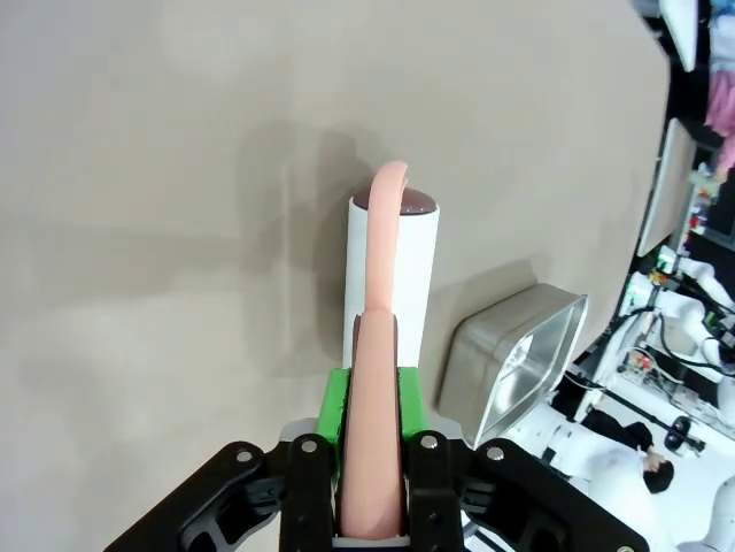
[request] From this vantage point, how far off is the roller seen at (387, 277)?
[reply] ~16.9 centimeters
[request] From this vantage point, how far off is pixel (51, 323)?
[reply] ~13.0 centimeters
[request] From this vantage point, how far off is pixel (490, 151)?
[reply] ~27.5 centimeters
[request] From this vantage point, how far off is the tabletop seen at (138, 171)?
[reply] ~13.6 centimeters
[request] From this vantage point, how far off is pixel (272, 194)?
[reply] ~17.9 centimeters
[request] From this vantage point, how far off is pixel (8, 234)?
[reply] ~10.8 centimeters
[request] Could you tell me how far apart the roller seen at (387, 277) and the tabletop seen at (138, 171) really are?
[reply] ~10.7 centimeters
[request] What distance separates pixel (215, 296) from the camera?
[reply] ~17.9 centimeters
